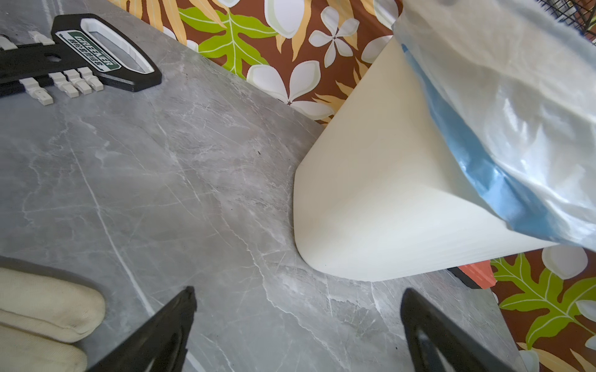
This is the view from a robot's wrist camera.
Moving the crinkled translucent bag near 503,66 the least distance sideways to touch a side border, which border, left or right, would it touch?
right

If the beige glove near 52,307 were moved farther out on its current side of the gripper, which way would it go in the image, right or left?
left

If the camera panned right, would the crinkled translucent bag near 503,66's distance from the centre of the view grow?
no

